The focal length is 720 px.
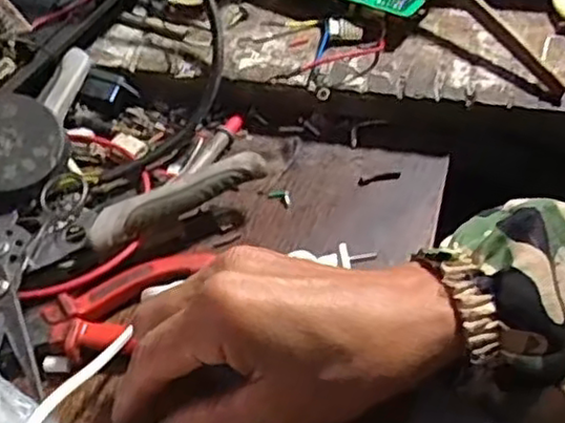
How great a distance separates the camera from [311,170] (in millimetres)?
440

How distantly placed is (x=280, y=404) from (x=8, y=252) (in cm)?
17.6

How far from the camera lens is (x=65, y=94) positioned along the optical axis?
0.436m

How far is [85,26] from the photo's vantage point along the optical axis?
464 mm

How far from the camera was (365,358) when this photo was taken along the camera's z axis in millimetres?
281

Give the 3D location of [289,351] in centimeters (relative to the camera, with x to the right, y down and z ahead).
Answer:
(0.3, 5.4, 27.7)

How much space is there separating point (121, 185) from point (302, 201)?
108 millimetres

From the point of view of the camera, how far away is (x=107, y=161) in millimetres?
454

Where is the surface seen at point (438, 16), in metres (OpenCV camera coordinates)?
(0.103, -0.128, 0.478)

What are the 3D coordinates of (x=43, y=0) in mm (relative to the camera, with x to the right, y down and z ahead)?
(-151, -134, 488)

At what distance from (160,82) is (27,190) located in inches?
4.56

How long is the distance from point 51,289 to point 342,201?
16.6cm

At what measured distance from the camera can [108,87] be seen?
0.462 m

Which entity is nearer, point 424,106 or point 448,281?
point 448,281

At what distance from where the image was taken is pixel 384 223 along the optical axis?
0.410 meters

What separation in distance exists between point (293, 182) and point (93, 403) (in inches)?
6.71

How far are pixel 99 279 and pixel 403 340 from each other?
6.65 inches

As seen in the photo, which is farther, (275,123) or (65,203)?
(275,123)

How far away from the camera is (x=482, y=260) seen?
0.306m

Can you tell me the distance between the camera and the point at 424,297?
0.298 meters

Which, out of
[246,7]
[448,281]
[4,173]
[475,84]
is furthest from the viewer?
[246,7]

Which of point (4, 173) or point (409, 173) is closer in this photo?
point (4, 173)

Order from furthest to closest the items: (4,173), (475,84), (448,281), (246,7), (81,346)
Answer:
(246,7)
(475,84)
(4,173)
(81,346)
(448,281)
